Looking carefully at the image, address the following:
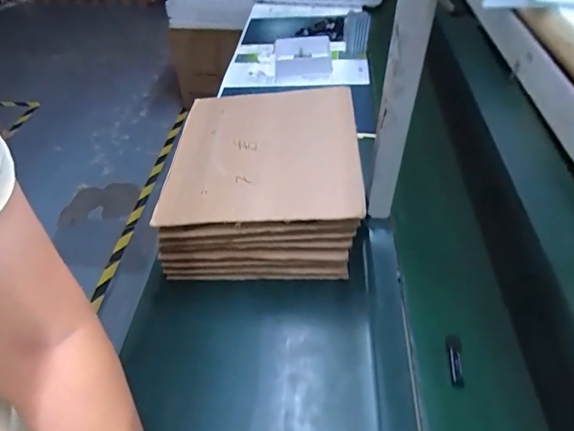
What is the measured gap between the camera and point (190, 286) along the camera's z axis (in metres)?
0.686

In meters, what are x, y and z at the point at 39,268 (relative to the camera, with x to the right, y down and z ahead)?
(-0.177, 0.038, 0.299)

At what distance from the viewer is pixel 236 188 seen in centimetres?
64.8

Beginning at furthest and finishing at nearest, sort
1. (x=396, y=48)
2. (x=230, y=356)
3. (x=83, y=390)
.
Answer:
(x=230, y=356)
(x=396, y=48)
(x=83, y=390)

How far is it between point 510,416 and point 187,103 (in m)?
2.299

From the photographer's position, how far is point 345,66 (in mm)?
1214

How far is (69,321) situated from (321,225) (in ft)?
1.116

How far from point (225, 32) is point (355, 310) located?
5.855ft

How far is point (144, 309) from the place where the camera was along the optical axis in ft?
2.133

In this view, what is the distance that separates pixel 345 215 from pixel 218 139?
0.295 metres

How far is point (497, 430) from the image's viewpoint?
598mm

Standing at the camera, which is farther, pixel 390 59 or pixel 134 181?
pixel 134 181

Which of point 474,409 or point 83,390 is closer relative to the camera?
point 83,390

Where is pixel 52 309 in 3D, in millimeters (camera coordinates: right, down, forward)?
(-171, 69, 304)

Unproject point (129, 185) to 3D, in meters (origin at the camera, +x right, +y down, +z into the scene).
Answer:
(-0.737, -0.139, 1.966)

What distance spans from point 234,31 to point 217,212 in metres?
1.616

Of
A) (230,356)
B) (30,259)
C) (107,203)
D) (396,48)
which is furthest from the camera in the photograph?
(107,203)

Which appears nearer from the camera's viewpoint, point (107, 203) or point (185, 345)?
point (185, 345)

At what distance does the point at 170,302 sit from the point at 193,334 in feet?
0.210

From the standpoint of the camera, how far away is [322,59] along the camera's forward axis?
1132 millimetres

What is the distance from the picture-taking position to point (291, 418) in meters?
0.524

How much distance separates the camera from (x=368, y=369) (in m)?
0.574

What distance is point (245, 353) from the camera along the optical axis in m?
0.607
